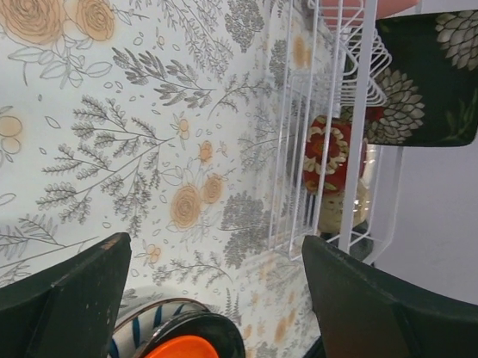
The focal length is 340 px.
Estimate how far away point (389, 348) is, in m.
0.07
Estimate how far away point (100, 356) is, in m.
0.11
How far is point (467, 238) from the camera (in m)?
0.82
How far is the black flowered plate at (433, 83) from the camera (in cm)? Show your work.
True size ≈ 18.4 cm
Edges: (422, 145), (437, 13)
Apparent size = √((437 − 422)² + (145 − 13)²) = 133 px
Distance = focal length × true size / apparent size = 340 × 18.4 / 133 = 47.0 cm
